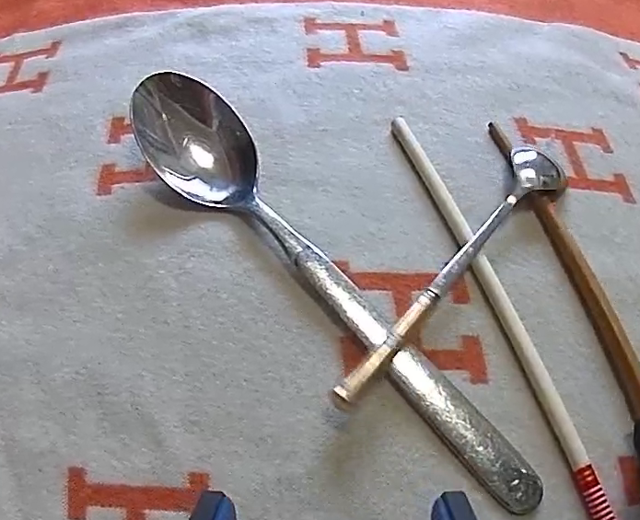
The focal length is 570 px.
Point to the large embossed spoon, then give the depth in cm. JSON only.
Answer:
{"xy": [323, 289], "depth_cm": 18.5}

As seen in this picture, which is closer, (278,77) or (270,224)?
(270,224)

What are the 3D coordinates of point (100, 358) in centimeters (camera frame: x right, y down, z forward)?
(-7.2, 3.0, 17.3)

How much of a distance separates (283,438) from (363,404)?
2.6 centimetres

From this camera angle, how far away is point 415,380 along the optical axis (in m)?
0.17

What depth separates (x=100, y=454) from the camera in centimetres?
15.6

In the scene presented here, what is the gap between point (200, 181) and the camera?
0.20m

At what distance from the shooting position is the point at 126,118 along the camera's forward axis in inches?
9.18

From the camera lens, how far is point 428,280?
7.51 inches

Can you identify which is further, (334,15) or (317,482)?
(334,15)

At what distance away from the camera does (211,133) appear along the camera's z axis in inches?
8.03

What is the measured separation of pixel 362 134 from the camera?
0.23m

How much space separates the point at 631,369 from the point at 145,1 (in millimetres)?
298

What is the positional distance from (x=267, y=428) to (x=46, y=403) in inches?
2.90

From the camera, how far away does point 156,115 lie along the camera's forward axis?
0.20 m

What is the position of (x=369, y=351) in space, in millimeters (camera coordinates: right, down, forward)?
(16, 28, 175)

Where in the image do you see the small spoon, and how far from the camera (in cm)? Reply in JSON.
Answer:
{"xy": [462, 258], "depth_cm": 19.2}

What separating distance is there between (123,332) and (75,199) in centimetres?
6.5

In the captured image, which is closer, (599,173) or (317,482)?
(317,482)
